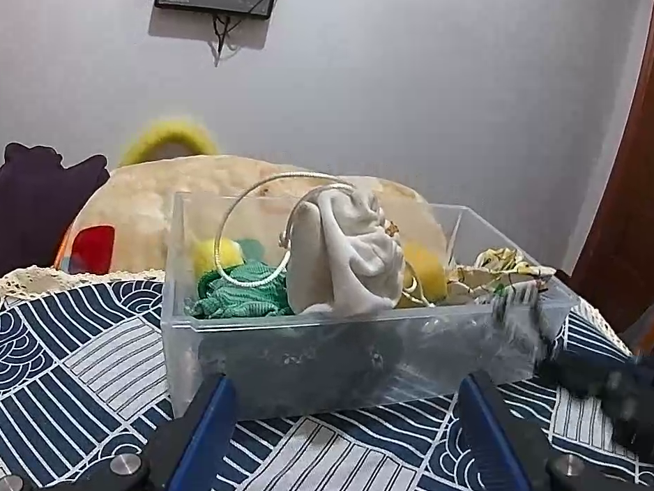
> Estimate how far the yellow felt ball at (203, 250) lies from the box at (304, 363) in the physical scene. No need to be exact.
Approx. 0.13 m.
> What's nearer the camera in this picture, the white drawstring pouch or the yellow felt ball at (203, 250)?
The white drawstring pouch.
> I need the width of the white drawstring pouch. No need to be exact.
Approx. 0.05 m.
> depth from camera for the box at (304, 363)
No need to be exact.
Approx. 0.21 m.
